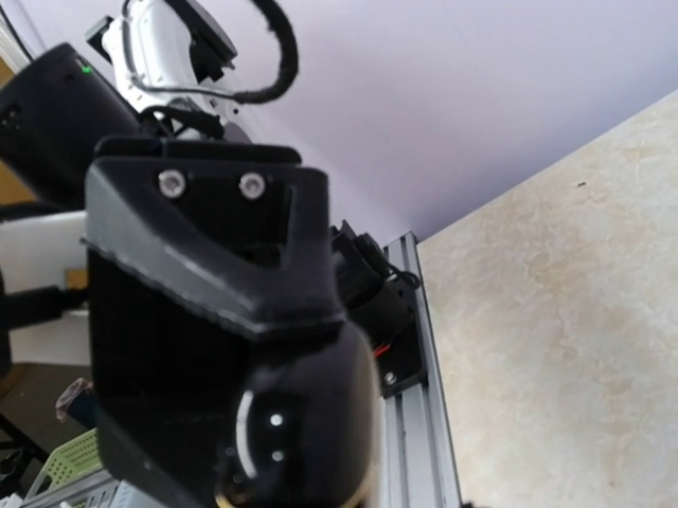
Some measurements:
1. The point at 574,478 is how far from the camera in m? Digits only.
0.334
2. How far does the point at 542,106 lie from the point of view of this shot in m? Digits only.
0.698
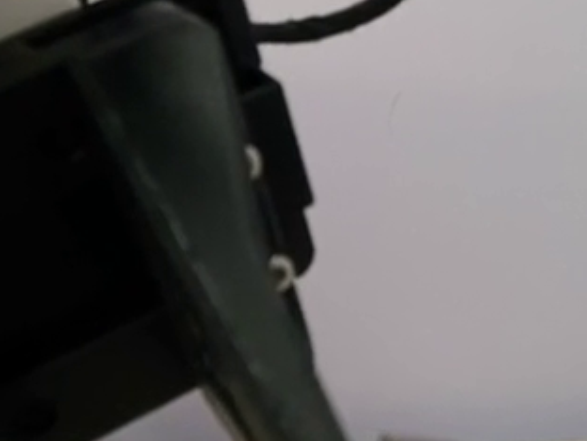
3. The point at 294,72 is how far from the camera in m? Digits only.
0.791
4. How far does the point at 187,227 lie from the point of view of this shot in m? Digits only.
0.117
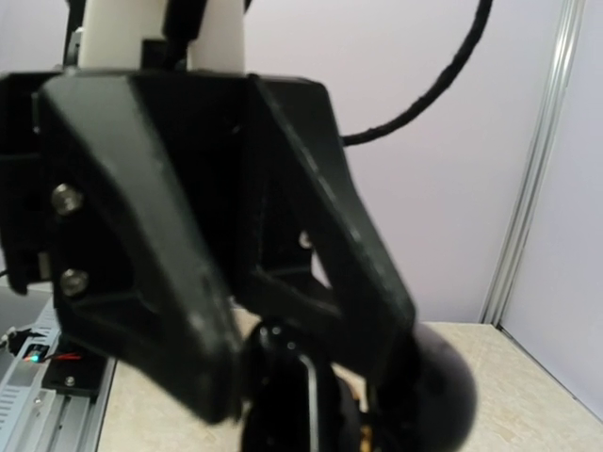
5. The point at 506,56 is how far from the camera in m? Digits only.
0.830
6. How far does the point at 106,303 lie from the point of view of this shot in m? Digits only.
0.110
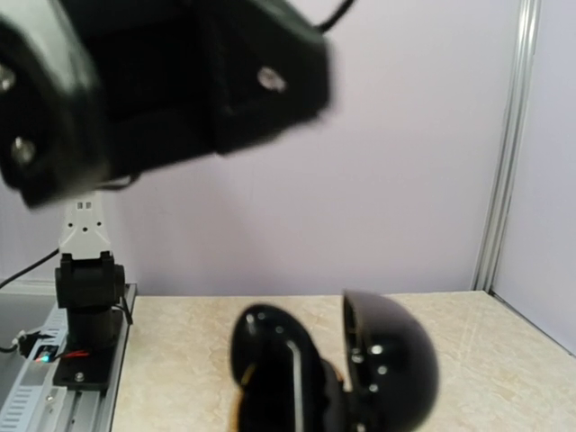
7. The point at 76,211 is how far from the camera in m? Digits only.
0.505
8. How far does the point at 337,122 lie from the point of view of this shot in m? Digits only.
0.816
